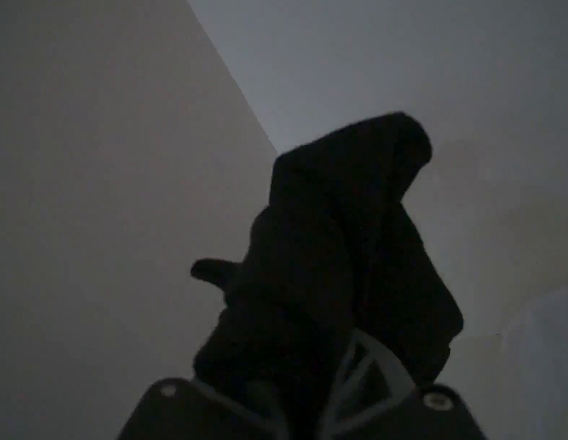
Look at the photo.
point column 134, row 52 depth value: 24 cm
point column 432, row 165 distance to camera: 33 cm
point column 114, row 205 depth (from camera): 21 cm
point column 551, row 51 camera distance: 24 cm
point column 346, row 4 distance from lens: 27 cm
